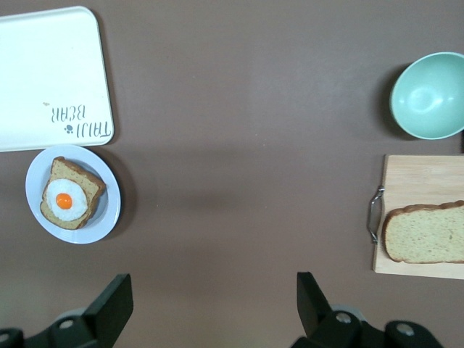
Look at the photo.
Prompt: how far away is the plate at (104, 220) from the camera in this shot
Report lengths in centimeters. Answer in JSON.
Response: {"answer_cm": 60.1}

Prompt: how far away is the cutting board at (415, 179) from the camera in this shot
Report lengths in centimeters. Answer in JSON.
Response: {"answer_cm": 50.8}

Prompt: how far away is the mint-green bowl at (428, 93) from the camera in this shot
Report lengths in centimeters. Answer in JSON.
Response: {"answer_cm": 47.6}

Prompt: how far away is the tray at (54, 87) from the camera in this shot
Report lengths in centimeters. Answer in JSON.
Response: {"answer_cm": 58.2}

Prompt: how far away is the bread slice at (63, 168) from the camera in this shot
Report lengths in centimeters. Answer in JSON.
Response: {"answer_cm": 56.7}

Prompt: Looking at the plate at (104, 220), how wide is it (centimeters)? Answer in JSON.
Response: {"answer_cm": 21.8}

